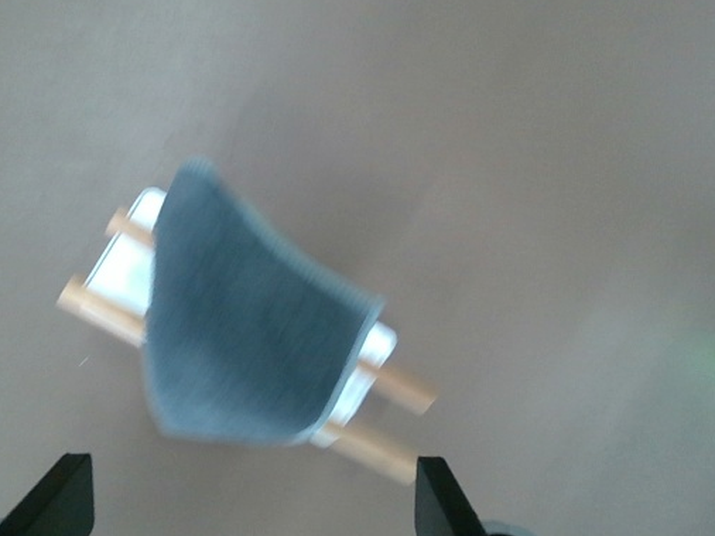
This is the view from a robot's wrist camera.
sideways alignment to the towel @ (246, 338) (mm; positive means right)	-15
